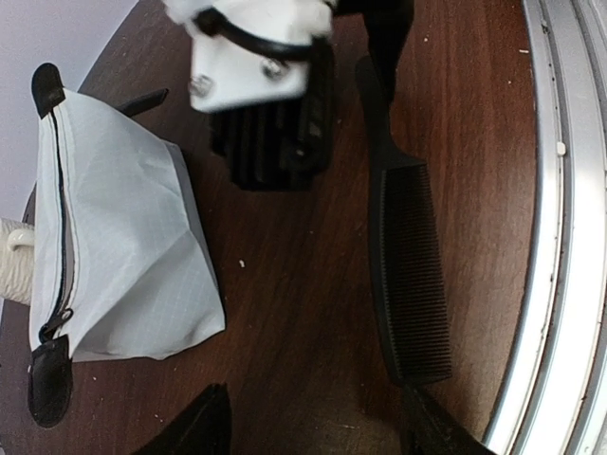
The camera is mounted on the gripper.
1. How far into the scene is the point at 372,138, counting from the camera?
17.8 cm
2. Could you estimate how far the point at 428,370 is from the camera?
13.4 cm
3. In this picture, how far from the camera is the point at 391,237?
15.9 cm
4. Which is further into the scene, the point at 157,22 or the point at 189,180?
the point at 157,22
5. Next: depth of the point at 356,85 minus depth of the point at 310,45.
12.4 cm
